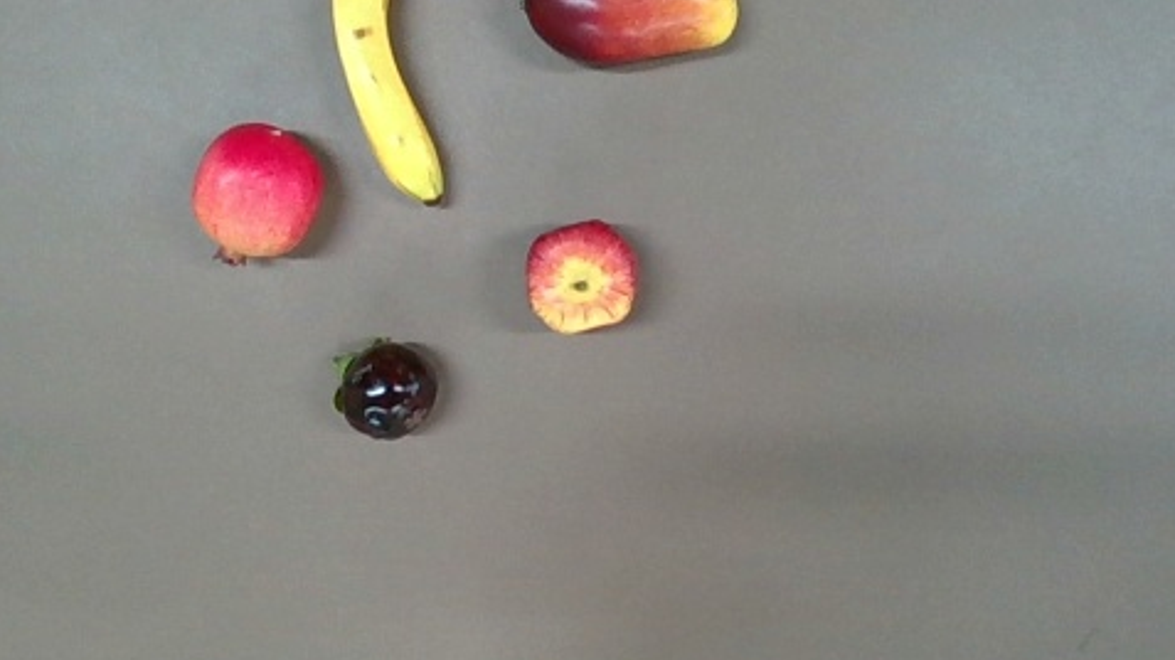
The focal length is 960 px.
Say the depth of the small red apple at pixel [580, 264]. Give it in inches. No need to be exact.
Around 22 inches.
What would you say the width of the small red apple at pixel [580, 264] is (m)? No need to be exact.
Around 0.06 metres across.
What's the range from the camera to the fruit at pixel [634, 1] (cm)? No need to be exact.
53 centimetres.
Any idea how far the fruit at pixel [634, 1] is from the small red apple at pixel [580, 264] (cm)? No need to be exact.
Looks like 15 centimetres.
